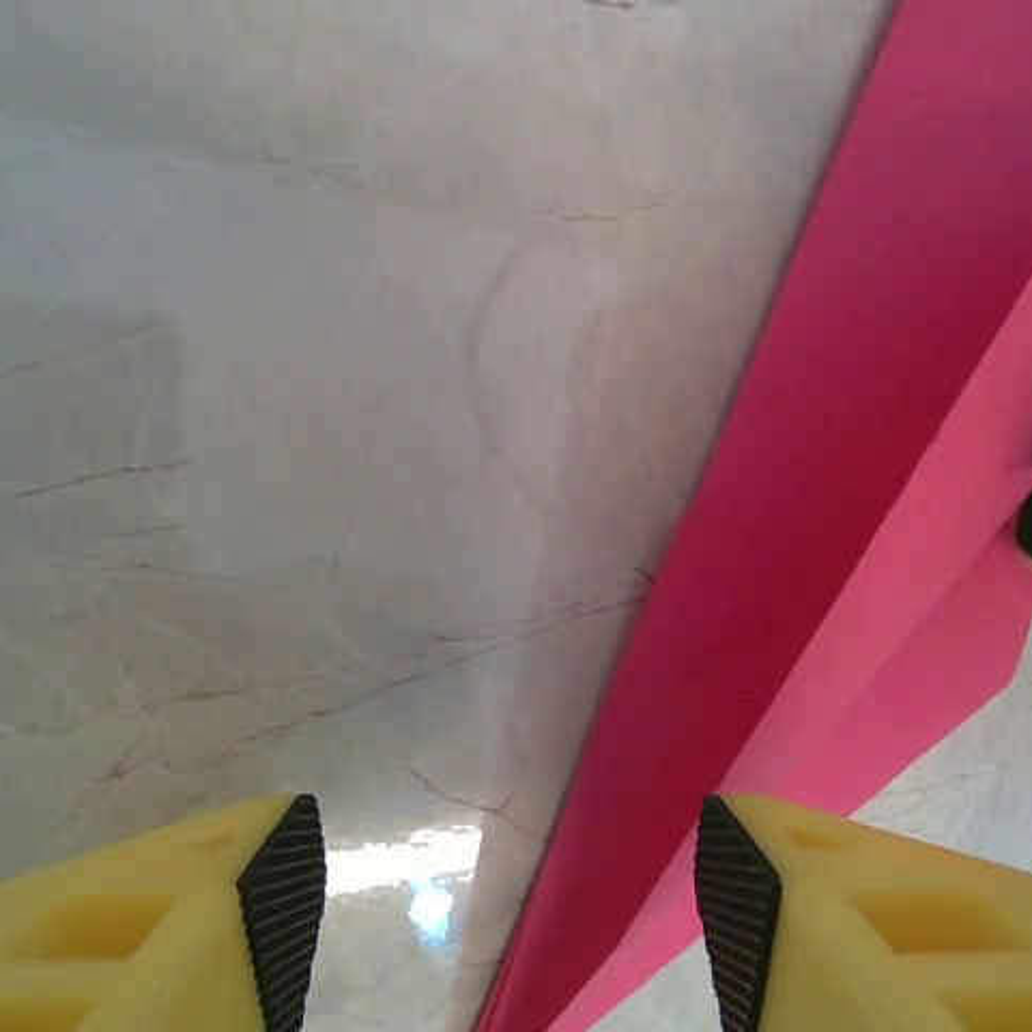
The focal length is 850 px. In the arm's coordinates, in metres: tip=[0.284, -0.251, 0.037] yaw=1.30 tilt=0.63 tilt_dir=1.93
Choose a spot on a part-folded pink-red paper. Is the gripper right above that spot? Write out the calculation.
Part-folded pink-red paper: pixel (990, 112)
Where the gripper would land: (431, 777)
Error right in the image ≈ 0.096 m
Error up in the image ≈ 0.097 m
Image right, in the arm's axes = (cos(yaw), sin(yaw)) = (cos(1.30), sin(1.30)) = (0.267, 0.964)
Image up, in the arm's axes = (-sin(yaw), cos(yaw)) = (-0.964, 0.267)
Move = error right × image right + error up × image up = 0.096 × (0.267, 0.964) + 0.097 × (-0.964, 0.267) = (-0.068, 0.118) m
Goal = tip + move = (0.284, -0.251) + (-0.068, 0.118) = (0.216, -0.133) m
Length of the move = √((-0.068)² + 0.118²) = 0.136 m
Lined up (within 0.02 m)? 0.136 ≥ 0.02, so no
